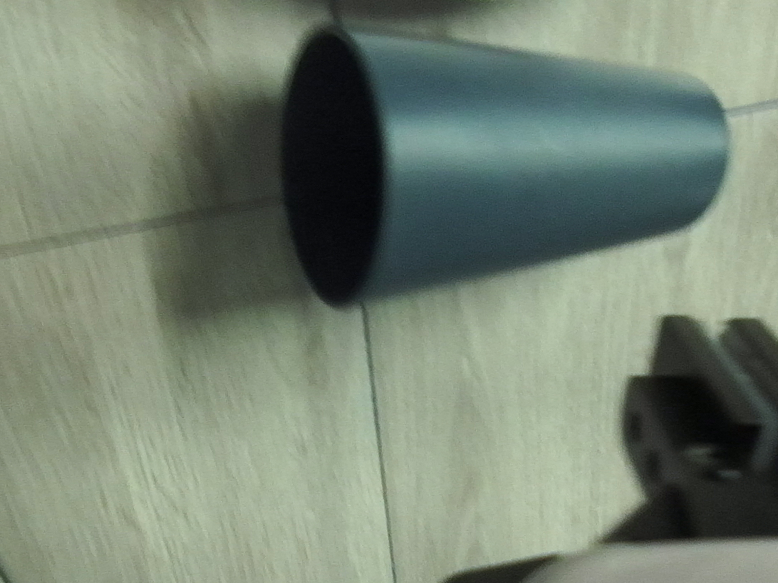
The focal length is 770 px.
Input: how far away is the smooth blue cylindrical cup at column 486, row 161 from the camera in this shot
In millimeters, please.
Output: 222mm.
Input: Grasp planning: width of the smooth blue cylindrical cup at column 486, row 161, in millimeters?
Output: 70mm.
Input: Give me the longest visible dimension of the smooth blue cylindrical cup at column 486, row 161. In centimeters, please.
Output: 15.7cm.
